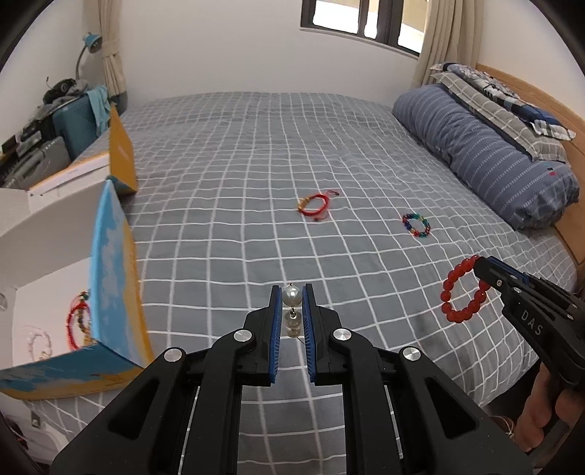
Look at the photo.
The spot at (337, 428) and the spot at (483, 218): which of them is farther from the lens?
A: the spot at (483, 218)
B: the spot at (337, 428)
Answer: A
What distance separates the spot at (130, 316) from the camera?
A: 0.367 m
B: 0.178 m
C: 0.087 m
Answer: B
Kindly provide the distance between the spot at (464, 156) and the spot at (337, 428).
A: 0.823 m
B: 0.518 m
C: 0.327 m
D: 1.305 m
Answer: A
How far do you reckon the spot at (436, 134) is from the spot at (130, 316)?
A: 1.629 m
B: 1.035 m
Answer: B
